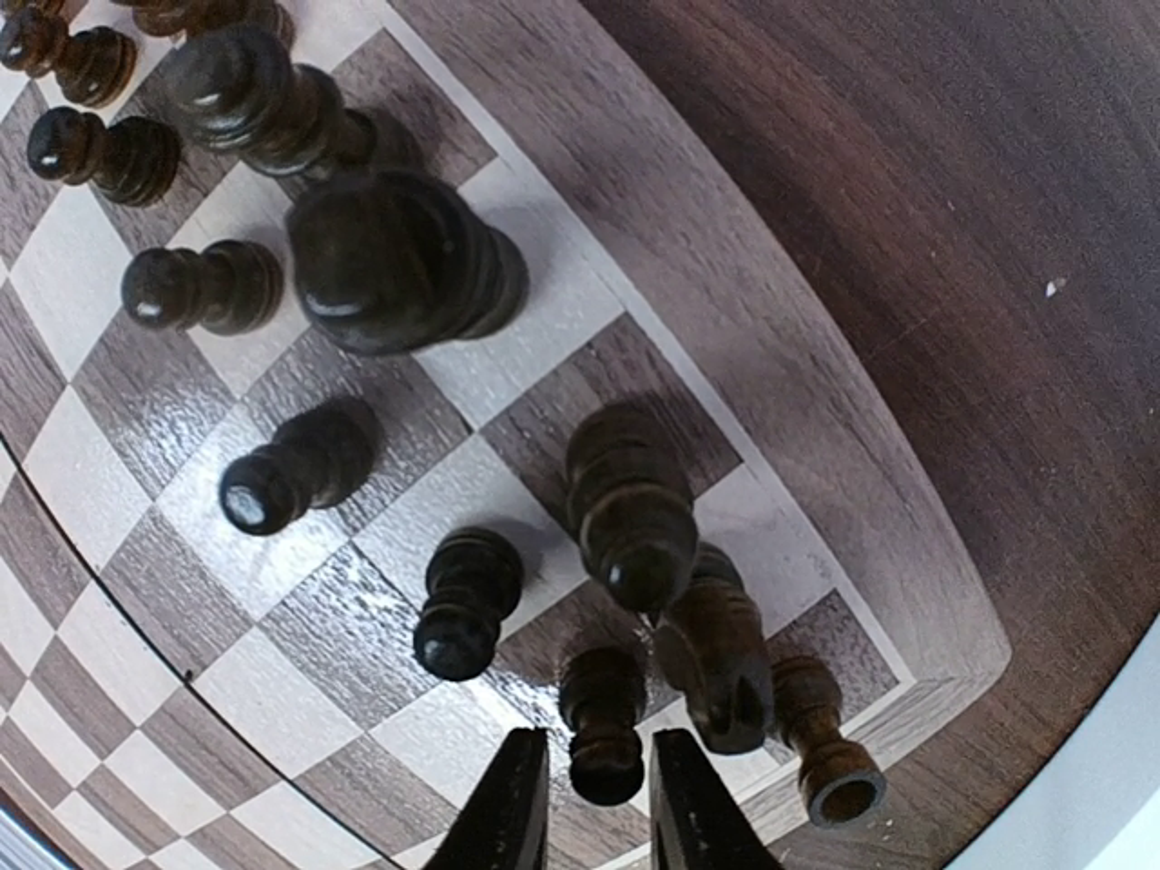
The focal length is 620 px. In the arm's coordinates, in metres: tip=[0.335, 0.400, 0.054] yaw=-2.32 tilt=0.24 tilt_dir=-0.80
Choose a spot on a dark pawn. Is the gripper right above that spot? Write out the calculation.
Dark pawn: pixel (477, 570)
Spot straight below the gripper: (598, 759)
Error right in the picture ≈ -0.018 m
Error up in the picture ≈ 0.034 m
Picture right, in the arm's axes = (cos(yaw), sin(yaw)) = (cos(-2.32), sin(-2.32)) = (-0.681, -0.732)
Picture up, in the arm's axes = (-sin(yaw), cos(yaw)) = (0.732, -0.681)
Move = error right × picture right + error up × picture up = -0.018 × (-0.681, -0.732) + 0.034 × (0.732, -0.681) = (0.037, -0.010) m
Goal = tip + move = (0.335, 0.400) + (0.037, -0.010) = (0.372, 0.390) m
Length of the move = √(0.037² + (-0.010)²) = 0.038 m
Lined up (within 0.02 m)? 0.038 ≥ 0.02, so no
